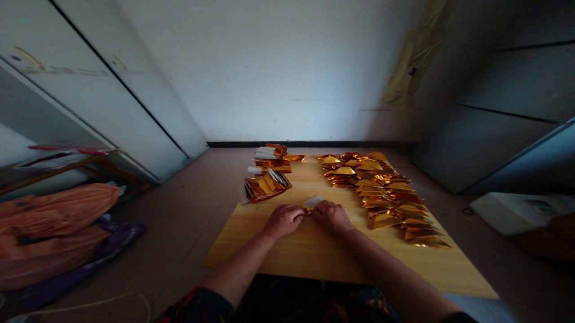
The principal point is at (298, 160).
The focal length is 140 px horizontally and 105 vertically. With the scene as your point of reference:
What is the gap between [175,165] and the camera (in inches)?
57.69

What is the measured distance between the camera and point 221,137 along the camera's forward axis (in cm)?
169.6

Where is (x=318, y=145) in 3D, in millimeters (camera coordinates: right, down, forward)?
(262, -258, 1880)

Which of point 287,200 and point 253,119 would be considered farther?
point 253,119

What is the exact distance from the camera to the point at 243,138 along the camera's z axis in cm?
170.4

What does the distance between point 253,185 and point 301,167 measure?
24.5cm

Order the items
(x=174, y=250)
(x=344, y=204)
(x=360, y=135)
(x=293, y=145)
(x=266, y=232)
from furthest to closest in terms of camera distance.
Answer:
1. (x=293, y=145)
2. (x=360, y=135)
3. (x=174, y=250)
4. (x=344, y=204)
5. (x=266, y=232)

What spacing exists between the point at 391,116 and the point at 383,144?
0.418 m

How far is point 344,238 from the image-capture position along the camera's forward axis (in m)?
0.317

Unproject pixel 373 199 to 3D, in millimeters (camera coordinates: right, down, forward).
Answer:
(244, 173, 462)

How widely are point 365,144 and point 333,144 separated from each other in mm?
402

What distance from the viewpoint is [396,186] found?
1.662 feet

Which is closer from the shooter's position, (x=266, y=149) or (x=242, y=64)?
(x=266, y=149)

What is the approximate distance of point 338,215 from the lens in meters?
0.364

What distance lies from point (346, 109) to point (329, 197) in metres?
1.412

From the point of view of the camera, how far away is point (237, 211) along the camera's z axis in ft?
1.498

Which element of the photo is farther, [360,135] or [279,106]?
[360,135]

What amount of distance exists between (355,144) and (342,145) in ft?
0.542

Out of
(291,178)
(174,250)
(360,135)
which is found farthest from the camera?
(360,135)

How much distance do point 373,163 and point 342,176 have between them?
155mm

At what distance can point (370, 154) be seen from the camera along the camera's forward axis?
2.246 ft

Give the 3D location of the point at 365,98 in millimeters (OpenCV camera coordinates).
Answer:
(656, -804, 1394)

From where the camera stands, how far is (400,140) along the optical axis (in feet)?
5.022
